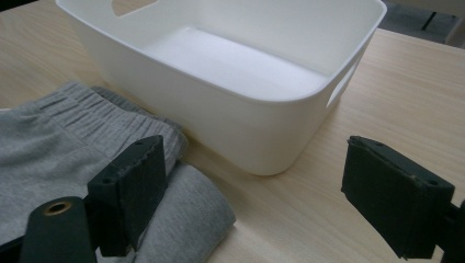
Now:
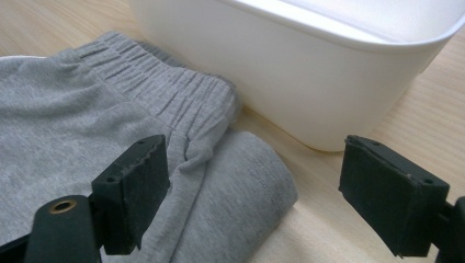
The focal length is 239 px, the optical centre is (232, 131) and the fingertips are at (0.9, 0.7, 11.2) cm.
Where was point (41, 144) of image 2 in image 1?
[2, 191]
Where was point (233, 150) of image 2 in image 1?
[178, 183]
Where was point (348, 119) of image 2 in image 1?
[271, 153]
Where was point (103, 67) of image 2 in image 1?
[62, 116]
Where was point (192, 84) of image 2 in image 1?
[142, 128]
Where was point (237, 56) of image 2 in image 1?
[178, 102]
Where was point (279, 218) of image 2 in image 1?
[218, 238]
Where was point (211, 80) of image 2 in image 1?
[157, 124]
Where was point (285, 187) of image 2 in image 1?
[222, 211]
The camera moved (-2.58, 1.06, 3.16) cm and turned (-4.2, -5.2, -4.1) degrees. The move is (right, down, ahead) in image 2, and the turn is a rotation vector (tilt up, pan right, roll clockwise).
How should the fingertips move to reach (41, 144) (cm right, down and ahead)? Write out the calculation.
Same point in image 1: (2, 191)
Lens distortion: small, but there's too little parallax to triangulate reliably
Estimated depth ≈ 16.3 cm
Right of the camera ≈ -13.2 cm
Down from the camera ≈ 0.9 cm
From the fingertips = (right, down, depth) - fingertips = (-13.2, 0.9, 16.3) - (0.9, 0.7, 11.2) = (-14.1, 0.2, 5.1) cm
Between the fingers? no
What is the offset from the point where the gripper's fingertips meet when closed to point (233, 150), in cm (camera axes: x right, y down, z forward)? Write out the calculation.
Same point in image 1: (178, 183)
Lens distortion: small
With the camera's turn undone = (178, 183) rotated by (4.2, 5.2, 4.1) degrees = (198, 161)
Parallax in x = 198 - 233 = -35 px
Pixels from centre = 198 - 232 = -34 px
Depth = (focal length · move right - pixels from centre · move ahead) / parallax = (239 · (-2.58) - (-34) · 3.16) / (-35) = (-616.62 - (-107.44)) / (-35) = -509.18 / (-35) = 14.5 cm
Right of the camera = (x - centre x) · depth / focal length = (233 - 232) · 14.5 / 239 = 0.1 cm
Down from the camera = (y - centre y) · depth / focal length = (150 - 131) · 14.5 / 239 = 1.2 cm
From the fingertips = (right, down, depth) - fingertips = (0.1, 1.2, 14.5) - (0.9, 0.7, 11.2) = (-0.8, 0.5, 3.3) cm
Between the fingers? no
